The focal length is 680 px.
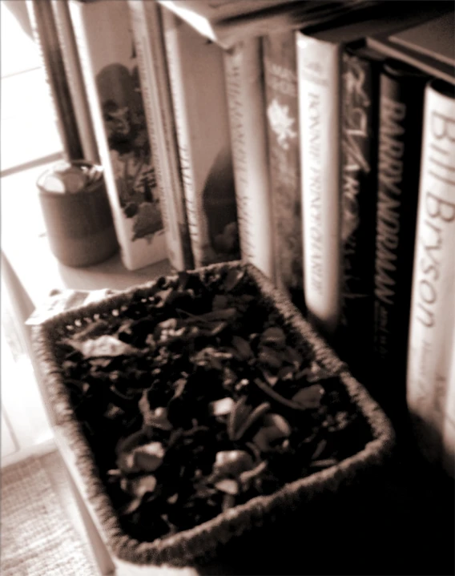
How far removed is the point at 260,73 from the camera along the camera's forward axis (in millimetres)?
486

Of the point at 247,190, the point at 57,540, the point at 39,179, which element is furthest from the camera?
the point at 57,540

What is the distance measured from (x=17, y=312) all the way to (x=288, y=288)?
0.66 metres

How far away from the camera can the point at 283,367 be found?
1.51ft

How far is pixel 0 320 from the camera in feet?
4.00

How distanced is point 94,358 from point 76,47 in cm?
35

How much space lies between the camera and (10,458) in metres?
1.33

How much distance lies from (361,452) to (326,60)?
0.23 m

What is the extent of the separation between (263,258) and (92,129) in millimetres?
296

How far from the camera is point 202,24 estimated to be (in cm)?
44

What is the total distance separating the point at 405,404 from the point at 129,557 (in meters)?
0.23

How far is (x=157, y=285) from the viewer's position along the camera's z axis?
1.78 feet

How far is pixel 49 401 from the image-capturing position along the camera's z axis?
551mm

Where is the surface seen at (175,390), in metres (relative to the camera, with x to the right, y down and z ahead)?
(-0.03, 0.07, 0.45)

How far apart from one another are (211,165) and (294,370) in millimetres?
212

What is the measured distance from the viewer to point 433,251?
0.37 m

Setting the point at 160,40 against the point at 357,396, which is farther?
the point at 160,40

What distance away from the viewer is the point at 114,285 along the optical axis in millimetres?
698

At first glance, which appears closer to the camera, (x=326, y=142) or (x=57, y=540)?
(x=326, y=142)

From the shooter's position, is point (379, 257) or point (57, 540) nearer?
point (379, 257)

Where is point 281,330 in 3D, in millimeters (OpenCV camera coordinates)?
(40, 31, 496)

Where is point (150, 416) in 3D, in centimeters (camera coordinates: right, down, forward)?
(-5, 8, 43)

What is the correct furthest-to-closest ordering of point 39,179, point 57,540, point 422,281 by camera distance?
point 57,540 → point 39,179 → point 422,281
